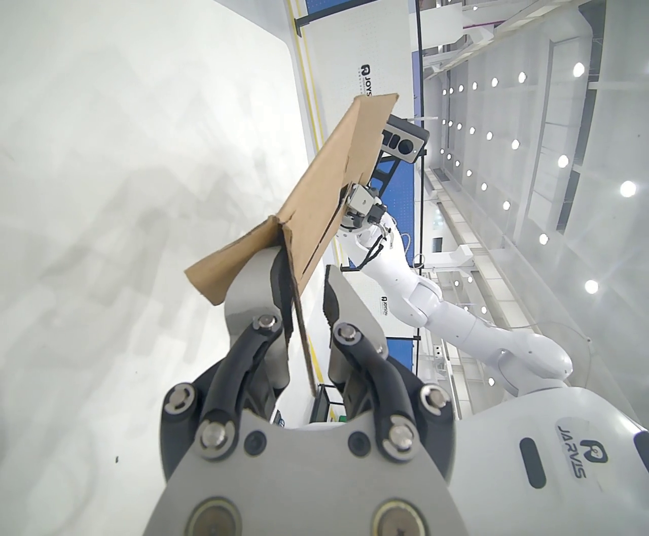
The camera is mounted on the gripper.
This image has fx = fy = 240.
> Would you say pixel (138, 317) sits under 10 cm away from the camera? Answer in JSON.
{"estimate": false}
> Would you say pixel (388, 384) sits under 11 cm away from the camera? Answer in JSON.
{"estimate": true}
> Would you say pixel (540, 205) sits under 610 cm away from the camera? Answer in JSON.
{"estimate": true}
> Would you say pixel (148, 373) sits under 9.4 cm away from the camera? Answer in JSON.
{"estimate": false}
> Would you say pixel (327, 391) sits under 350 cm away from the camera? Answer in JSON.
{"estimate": true}
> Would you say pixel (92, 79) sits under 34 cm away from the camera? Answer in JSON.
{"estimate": true}
